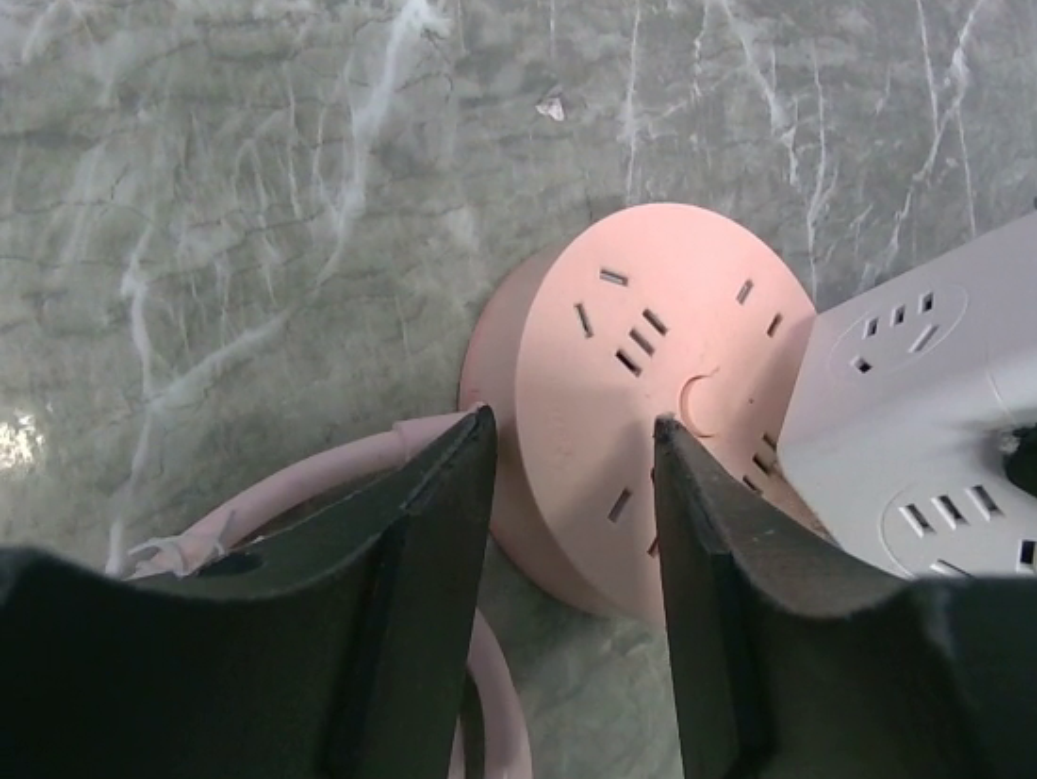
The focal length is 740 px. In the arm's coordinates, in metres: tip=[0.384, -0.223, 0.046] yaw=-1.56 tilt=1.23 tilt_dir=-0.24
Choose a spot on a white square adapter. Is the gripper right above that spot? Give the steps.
White square adapter: pixel (1011, 331)
Where the gripper would land: (564, 433)
Error right in the image ~ 0.043 m
Error up in the image ~ 0.013 m
Image right, in the arm's axes = (cos(yaw), sin(yaw)) = (cos(-1.56), sin(-1.56)) = (0.011, -1.000)
Image up, in the arm's axes = (-sin(yaw), cos(yaw)) = (1.000, 0.011)
Move = error right * image right + error up * image up = 0.043 * (0.011, -1.000) + 0.013 * (1.000, 0.011) = (0.013, -0.043) m
New position = tip + move = (0.384, -0.223) + (0.013, -0.043) = (0.397, -0.266) m
Distance to move = sqrt(0.013**2 + (-0.043)**2) = 0.045 m
Lined up (within 0.02 m)? 0.045 >= 0.02, so no
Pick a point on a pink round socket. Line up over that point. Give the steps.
Pink round socket: pixel (664, 312)
Where the gripper would land: (564, 433)
Error right in the image ~ 0.024 m
Error up in the image ~ 0.030 m
Image right, in the arm's axes = (cos(yaw), sin(yaw)) = (cos(-1.56), sin(-1.56)) = (0.011, -1.000)
Image up, in the arm's axes = (-sin(yaw), cos(yaw)) = (1.000, 0.011)
Move = error right * image right + error up * image up = 0.024 * (0.011, -1.000) + 0.030 * (1.000, 0.011) = (0.030, -0.024) m
New position = tip + move = (0.384, -0.223) + (0.030, -0.024) = (0.414, -0.247) m
Distance to move = sqrt(0.030**2 + (-0.024)**2) = 0.038 m
Lined up already (within 0.02 m)? 0.038 >= 0.02, so no
